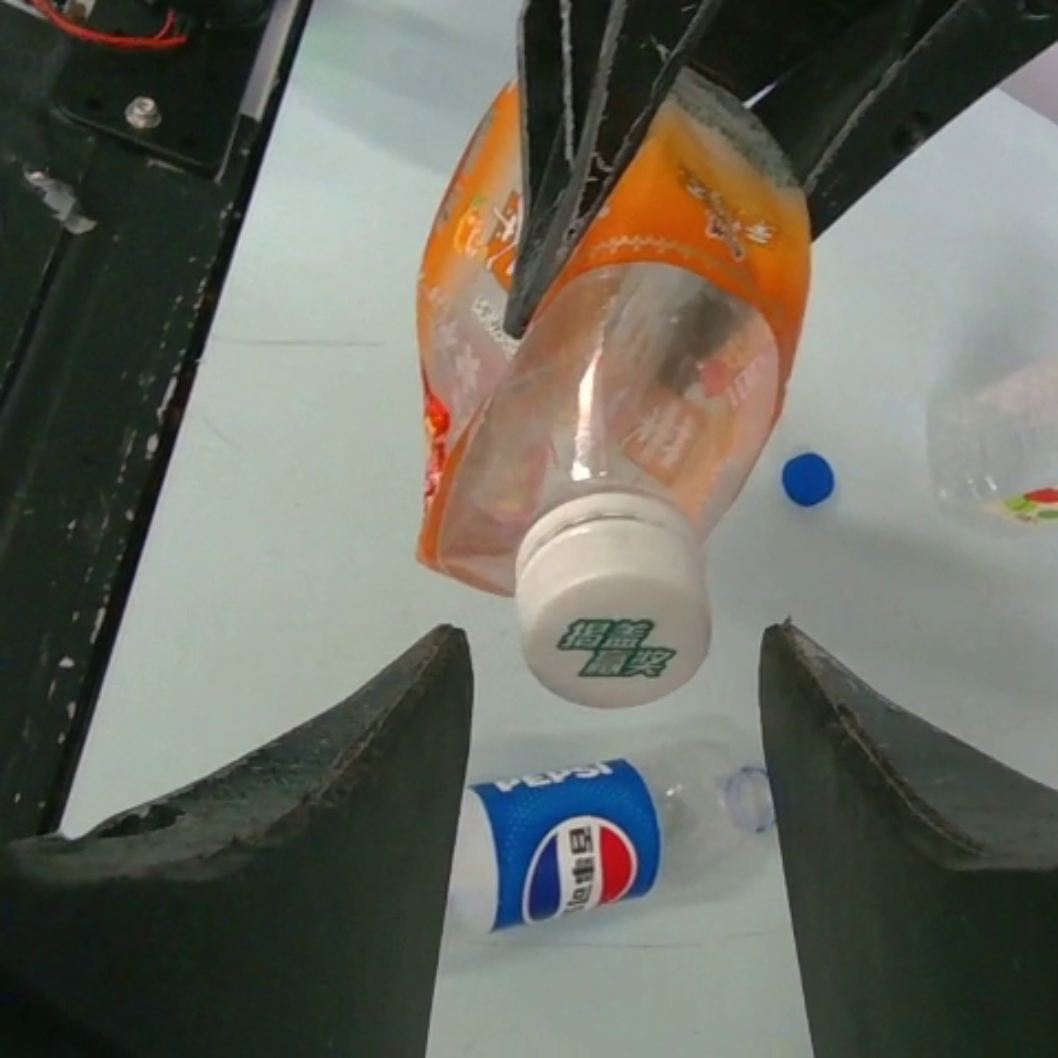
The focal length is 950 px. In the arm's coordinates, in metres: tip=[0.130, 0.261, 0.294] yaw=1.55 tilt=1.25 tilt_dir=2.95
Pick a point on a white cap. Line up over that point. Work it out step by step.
White cap: at (611, 556)
Spot straight below the gripper: (611, 644)
Error right in the picture ~ -0.007 m
Error up in the picture ~ 0.010 m
Picture right, in the arm's axes = (cos(yaw), sin(yaw)) = (cos(1.55), sin(1.55)) = (0.021, 1.000)
Picture up, in the arm's axes = (-sin(yaw), cos(yaw)) = (-1.000, 0.021)
Move = error right * picture right + error up * picture up = -0.007 * (0.021, 1.000) + 0.010 * (-1.000, 0.021) = (-0.010, -0.007) m
New position = tip + move = (0.130, 0.261) + (-0.010, -0.007) = (0.120, 0.254) m
Length of the move = sqrt((-0.010)**2 + (-0.007)**2) = 0.012 m
Lined up before moving (within 0.02 m)? 0.012 < 0.02, so yes
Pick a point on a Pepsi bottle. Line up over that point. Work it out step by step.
Pepsi bottle: at (611, 827)
Spot straight below the gripper: (611, 644)
Error right in the picture ~ 0.119 m
Error up in the picture ~ -0.024 m
Picture right, in the arm's axes = (cos(yaw), sin(yaw)) = (cos(1.55), sin(1.55)) = (0.021, 1.000)
Picture up, in the arm's axes = (-sin(yaw), cos(yaw)) = (-1.000, 0.021)
Move = error right * picture right + error up * picture up = 0.119 * (0.021, 1.000) + (-0.024) * (-1.000, 0.021) = (0.026, 0.118) m
New position = tip + move = (0.130, 0.261) + (0.026, 0.118) = (0.156, 0.379) m
Length of the move = sqrt(0.026**2 + 0.118**2) = 0.121 m
Lined up before moving (within 0.02 m)? 0.121 >= 0.02, so no
